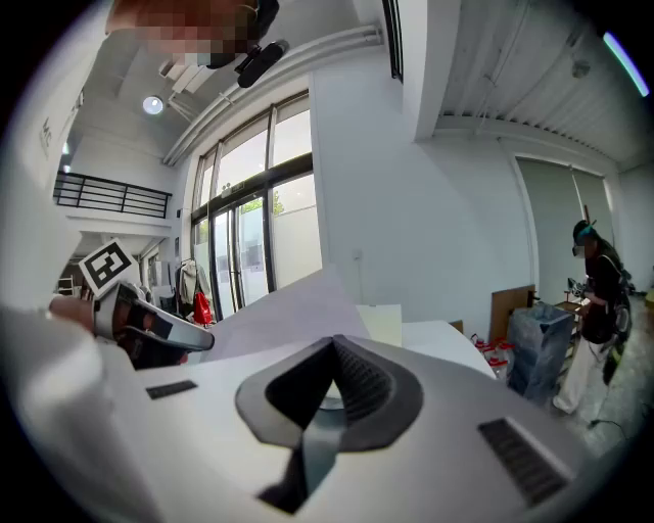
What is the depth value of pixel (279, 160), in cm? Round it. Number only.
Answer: 228
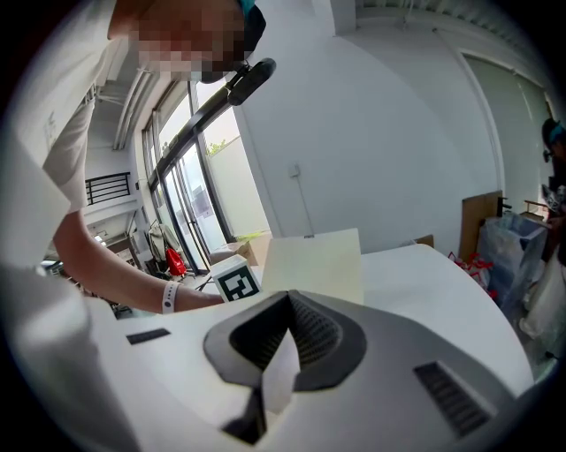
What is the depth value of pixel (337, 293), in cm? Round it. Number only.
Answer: 31
